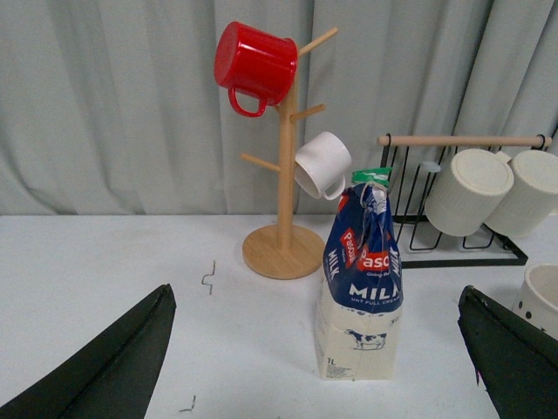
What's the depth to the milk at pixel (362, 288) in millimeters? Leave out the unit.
275
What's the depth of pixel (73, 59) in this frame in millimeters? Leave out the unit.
454
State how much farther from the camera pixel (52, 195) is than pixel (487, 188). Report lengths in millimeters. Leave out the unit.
176
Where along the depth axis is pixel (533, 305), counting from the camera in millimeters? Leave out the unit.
341
